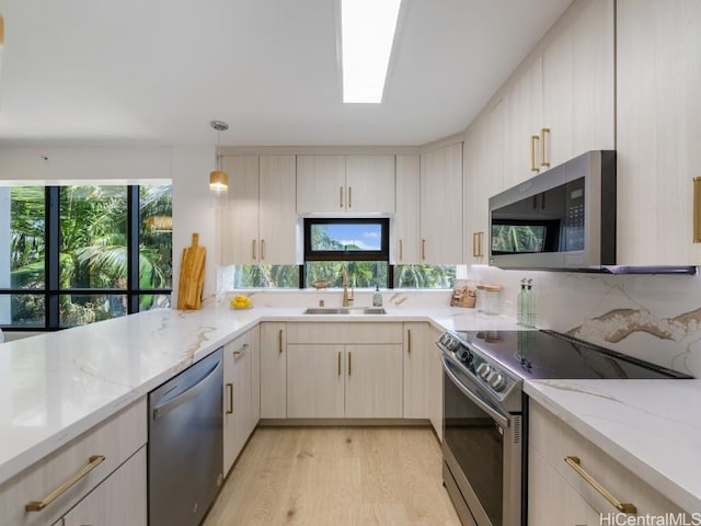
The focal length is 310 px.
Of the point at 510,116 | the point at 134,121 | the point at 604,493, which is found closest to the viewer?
the point at 604,493

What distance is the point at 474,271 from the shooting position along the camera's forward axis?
284cm

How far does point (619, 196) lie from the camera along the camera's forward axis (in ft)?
3.33

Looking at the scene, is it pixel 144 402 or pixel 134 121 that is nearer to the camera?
pixel 144 402

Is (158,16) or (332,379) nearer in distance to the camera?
(158,16)

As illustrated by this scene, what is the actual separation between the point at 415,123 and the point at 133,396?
238 cm

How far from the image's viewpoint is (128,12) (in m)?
1.34

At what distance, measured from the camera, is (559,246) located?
3.98ft

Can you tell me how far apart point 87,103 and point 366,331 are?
2514mm

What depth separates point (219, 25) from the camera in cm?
141

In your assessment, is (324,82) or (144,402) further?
(324,82)

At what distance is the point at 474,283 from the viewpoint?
9.27 feet

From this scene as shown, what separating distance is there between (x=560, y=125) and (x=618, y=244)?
62 cm

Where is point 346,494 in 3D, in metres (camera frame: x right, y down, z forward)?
(-0.02, 1.30, 1.74)

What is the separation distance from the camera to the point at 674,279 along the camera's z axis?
43.7 inches

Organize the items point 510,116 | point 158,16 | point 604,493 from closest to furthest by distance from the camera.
1. point 604,493
2. point 158,16
3. point 510,116

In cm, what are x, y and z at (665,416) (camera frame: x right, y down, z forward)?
(78, 38, 77)

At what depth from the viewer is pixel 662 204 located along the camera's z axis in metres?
0.87

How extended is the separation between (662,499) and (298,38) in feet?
6.48

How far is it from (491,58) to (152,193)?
3590mm

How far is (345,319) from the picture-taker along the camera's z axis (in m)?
2.43

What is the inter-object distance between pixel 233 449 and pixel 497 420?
1549mm

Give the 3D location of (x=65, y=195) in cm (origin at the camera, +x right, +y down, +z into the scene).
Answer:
(-333, -79, 362)
